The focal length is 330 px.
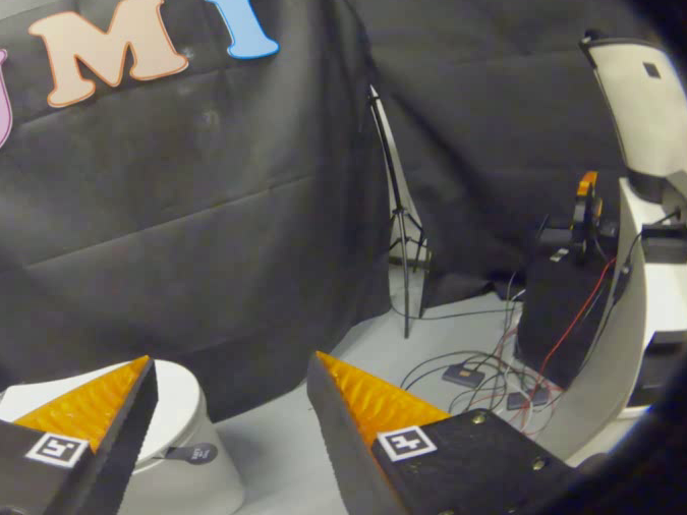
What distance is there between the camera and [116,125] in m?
0.551

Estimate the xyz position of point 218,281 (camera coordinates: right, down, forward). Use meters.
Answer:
(-0.298, 0.069, 0.764)

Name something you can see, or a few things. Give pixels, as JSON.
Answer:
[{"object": "floor", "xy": [287, 487]}, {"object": "toilet", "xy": [175, 466]}]

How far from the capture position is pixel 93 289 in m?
0.609

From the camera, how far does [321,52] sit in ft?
2.514

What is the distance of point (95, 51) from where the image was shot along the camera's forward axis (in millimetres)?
455

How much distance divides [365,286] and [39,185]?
99.2 centimetres

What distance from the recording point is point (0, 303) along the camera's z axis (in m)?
0.479

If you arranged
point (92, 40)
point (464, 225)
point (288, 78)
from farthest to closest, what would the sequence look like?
1. point (464, 225)
2. point (288, 78)
3. point (92, 40)

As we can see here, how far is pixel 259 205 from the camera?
30.41 inches

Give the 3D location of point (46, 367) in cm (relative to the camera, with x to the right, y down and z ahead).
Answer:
(-74.1, 37.2, 57.5)

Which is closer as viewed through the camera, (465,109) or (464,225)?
(465,109)

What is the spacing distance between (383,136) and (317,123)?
27.7 centimetres

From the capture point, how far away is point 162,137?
2.032ft

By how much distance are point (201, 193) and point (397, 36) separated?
80.4cm

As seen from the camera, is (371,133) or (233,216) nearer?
(233,216)

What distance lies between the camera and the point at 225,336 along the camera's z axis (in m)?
0.807

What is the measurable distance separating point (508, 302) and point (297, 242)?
68.5cm
